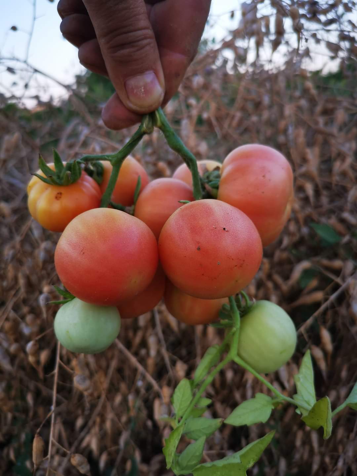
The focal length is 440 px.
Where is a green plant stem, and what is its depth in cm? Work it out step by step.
Pixel: (123, 155)
Edge pixels: (100, 205), (149, 115)
Apparent span = sqrt((149 - 100)**2 + (205 - 115)**2) = 102 px
Actual span ~ 6.5 cm
Depth = focal length * actual span / apparent span = 440 * 6.5 / 102 = 28.0 cm
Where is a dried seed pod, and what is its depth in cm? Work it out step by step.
Pixel: (37, 450)
Edge pixels: (36, 467), (38, 433)
Apparent span = sqrt((38 - 36)**2 + (467 - 433)**2) = 34 px
Actual span ~ 2.6 cm
Depth = focal length * actual span / apparent span = 440 * 2.6 / 34 = 33.6 cm
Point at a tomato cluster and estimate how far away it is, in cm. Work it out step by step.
Pixel: (163, 242)
Edge pixels: (58, 274), (292, 196)
Apparent span = sqrt((292 - 58)**2 + (274 - 196)**2) = 247 px
Actual span ~ 14.5 cm
Depth = focal length * actual span / apparent span = 440 * 14.5 / 247 = 25.8 cm
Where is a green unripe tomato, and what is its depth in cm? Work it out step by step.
Pixel: (266, 337)
Edge pixels: (264, 373), (268, 300)
Apparent span = sqrt((268 - 264)**2 + (373 - 300)**2) = 73 px
Actual span ~ 4.7 cm
Depth = focal length * actual span / apparent span = 440 * 4.7 / 73 = 28.3 cm
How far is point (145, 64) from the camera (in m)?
0.289
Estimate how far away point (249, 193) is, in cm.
27.1
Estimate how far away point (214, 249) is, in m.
0.235
